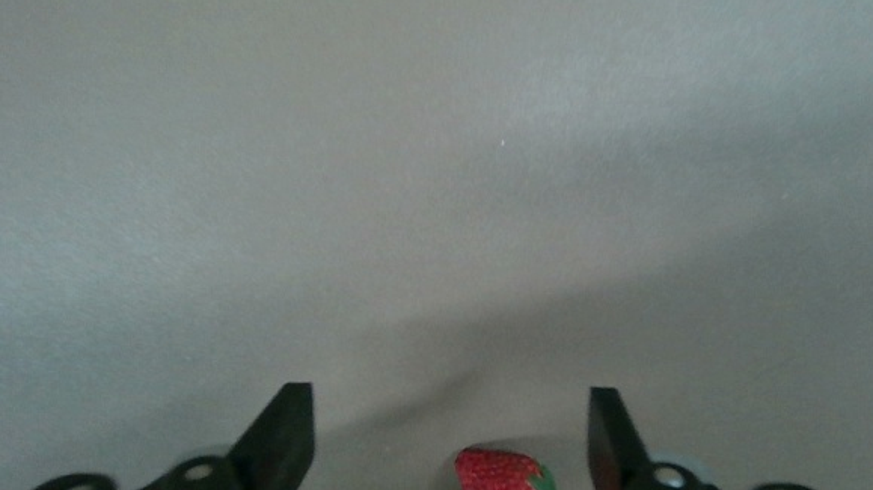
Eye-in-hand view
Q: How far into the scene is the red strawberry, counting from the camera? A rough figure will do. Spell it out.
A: two hundred three millimetres
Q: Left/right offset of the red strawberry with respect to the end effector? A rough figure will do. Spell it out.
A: seventeen millimetres to the right
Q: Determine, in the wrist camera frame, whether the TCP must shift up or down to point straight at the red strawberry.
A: down
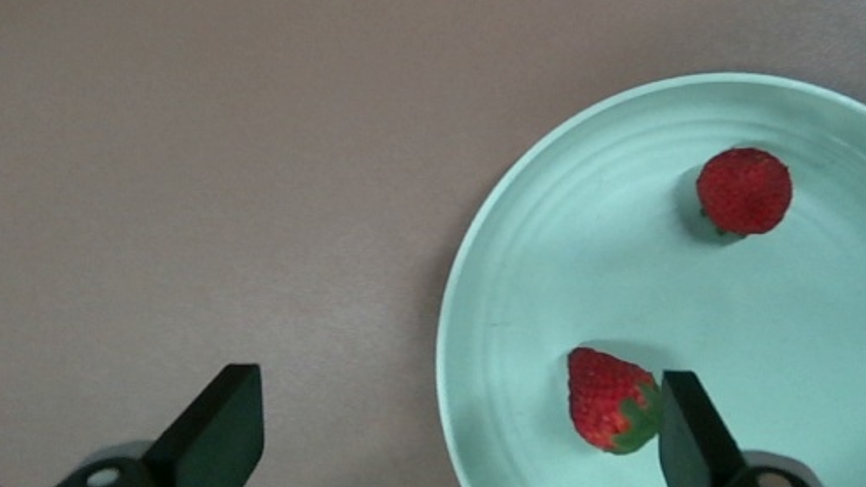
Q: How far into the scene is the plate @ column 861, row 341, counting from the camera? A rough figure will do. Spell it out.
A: two hundred forty-two millimetres
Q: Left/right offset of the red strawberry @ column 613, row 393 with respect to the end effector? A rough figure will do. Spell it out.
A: forty-six millimetres to the right
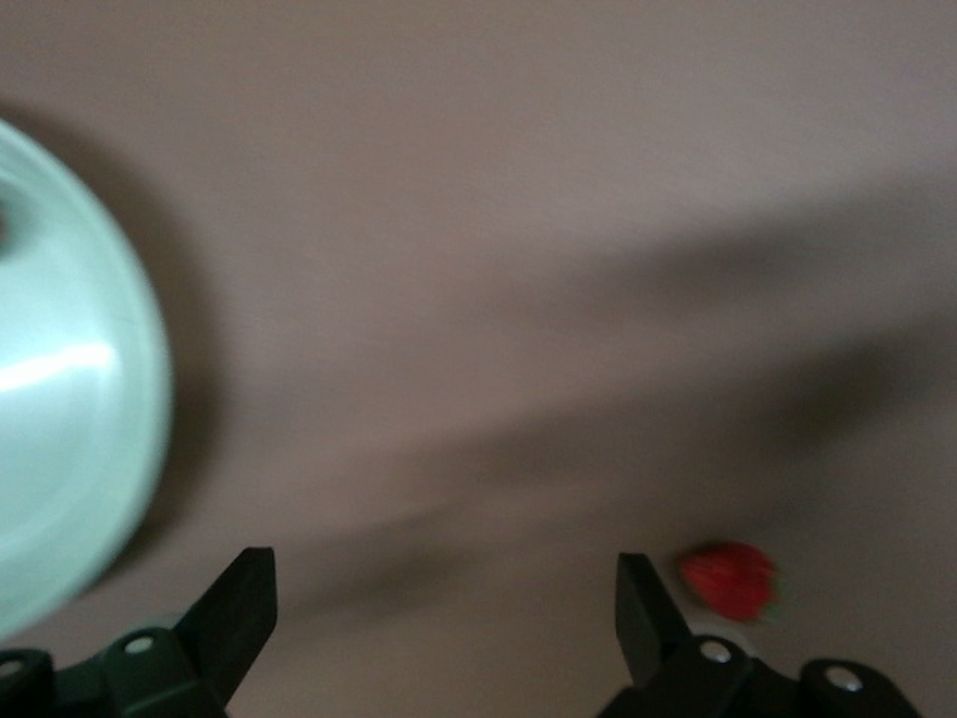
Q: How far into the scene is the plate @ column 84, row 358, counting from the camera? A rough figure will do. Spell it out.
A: two hundred twelve millimetres
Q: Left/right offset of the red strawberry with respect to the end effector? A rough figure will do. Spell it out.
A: one hundred thirteen millimetres to the right
